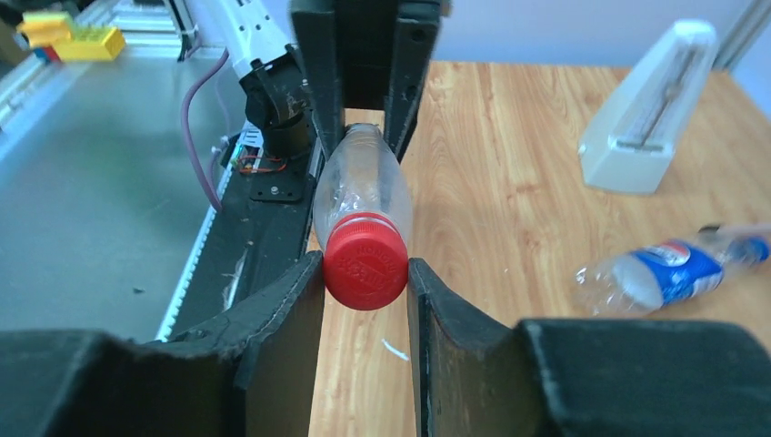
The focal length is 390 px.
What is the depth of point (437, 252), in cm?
47.0
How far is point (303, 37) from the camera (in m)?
0.194
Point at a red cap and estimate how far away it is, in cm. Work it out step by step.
Pixel: (365, 255)
Endpoints: (365, 213), (365, 309)
Apparent size = 309 - 213 = 96 px
True size ≈ 3.6 cm
Distance = focal length × true size / apparent size = 390 × 3.6 / 96 = 14.6 cm
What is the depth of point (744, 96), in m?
0.666
